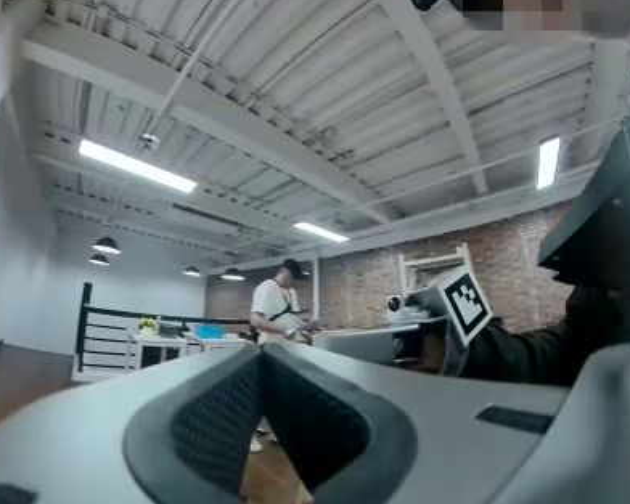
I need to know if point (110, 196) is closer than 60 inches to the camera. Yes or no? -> No.
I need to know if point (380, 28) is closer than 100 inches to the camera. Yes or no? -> Yes.
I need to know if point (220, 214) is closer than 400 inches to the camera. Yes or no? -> Yes.
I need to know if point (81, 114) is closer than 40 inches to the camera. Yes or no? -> No.
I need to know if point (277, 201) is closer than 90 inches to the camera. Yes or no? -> No.
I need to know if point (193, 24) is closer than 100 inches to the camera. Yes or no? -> Yes.
